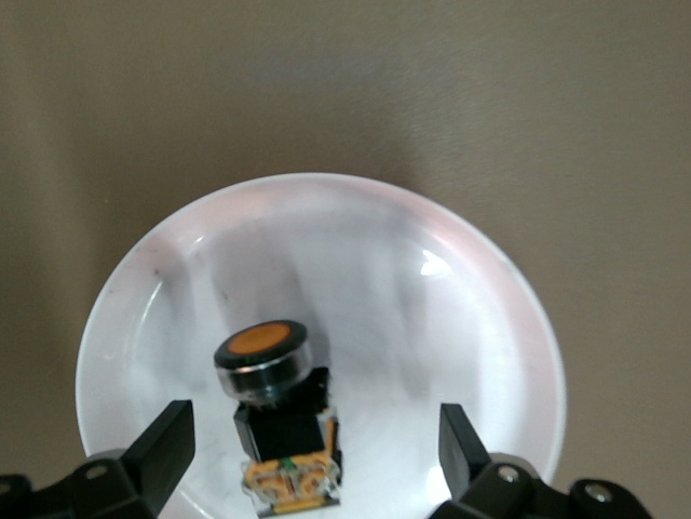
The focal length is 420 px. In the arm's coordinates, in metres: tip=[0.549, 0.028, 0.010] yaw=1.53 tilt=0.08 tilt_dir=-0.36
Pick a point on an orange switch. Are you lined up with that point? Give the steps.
Orange switch: at (274, 416)
Going straight down, the gripper lands at: (320, 413)
Offset right in the picture ≈ -0.015 m
Offset up in the picture ≈ 0.008 m
Picture right, in the arm's axes = (cos(yaw), sin(yaw)) = (cos(1.53), sin(1.53)) = (0.041, 0.999)
Picture up, in the arm's axes = (-sin(yaw), cos(yaw)) = (-0.999, 0.041)
Move = offset right × picture right + offset up × picture up = -0.015 × (0.041, 0.999) + 0.008 × (-0.999, 0.041) = (-0.009, -0.015) m
New position = tip + move = (0.549, 0.028) + (-0.009, -0.015) = (0.540, 0.013) m
Length of the move = √((-0.009)² + (-0.015)²) = 0.017 m
Lined up (within 0.02 m)? 0.017 < 0.02, so yes
